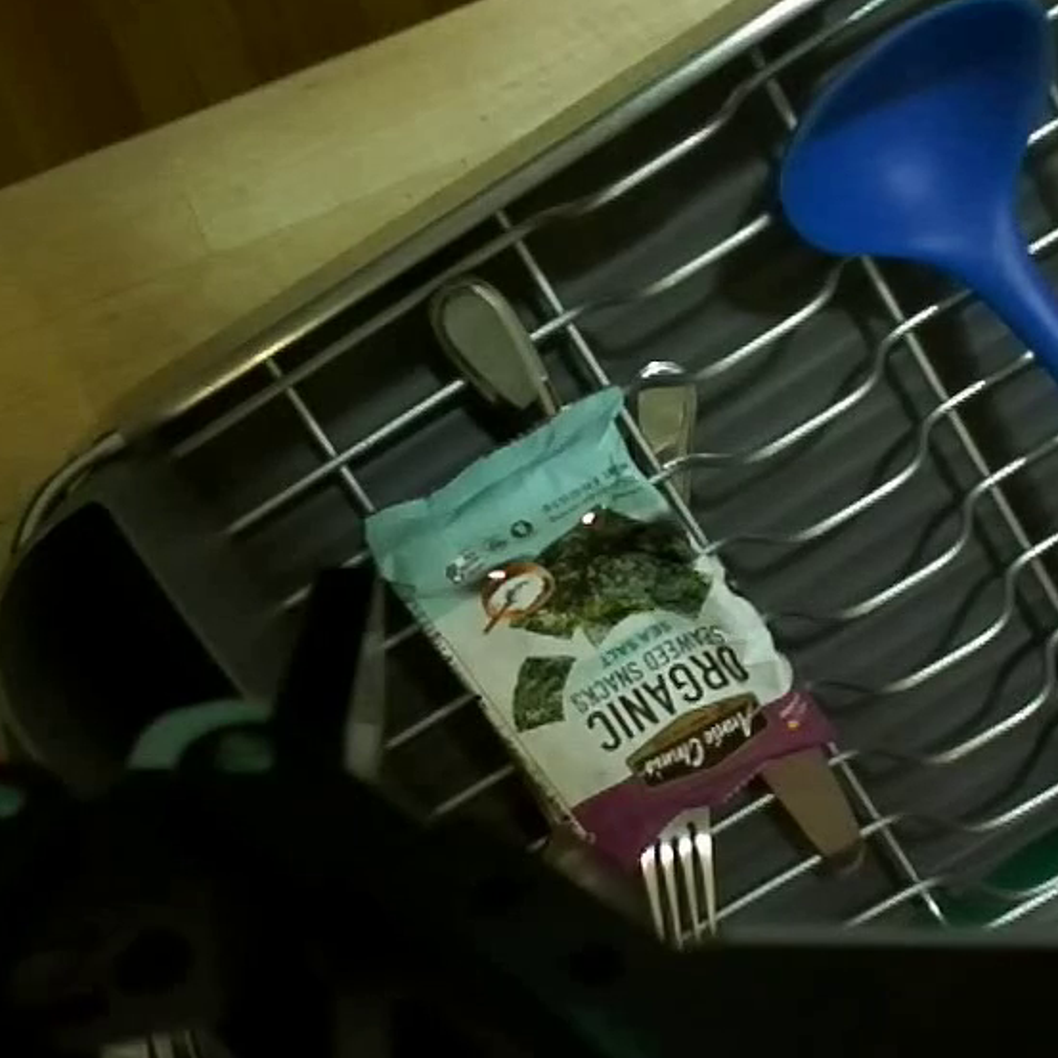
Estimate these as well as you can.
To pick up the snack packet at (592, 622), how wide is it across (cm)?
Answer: 8.1 cm
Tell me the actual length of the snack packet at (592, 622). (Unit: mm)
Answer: 129 mm
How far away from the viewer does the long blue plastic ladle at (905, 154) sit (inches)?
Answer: 16.5 in
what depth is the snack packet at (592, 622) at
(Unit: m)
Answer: 0.416 m
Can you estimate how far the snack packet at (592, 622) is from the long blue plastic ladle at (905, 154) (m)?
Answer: 0.169 m
